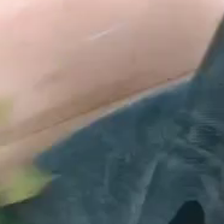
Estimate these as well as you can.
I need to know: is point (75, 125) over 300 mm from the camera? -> Nope
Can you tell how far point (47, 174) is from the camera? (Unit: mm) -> It's 169 mm away.
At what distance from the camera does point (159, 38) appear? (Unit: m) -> That's 0.156 m.
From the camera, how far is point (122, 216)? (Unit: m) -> I'd estimate 0.165 m.
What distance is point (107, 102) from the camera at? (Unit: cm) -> 16.2 cm.
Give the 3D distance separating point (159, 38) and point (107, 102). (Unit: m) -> It's about 0.033 m.
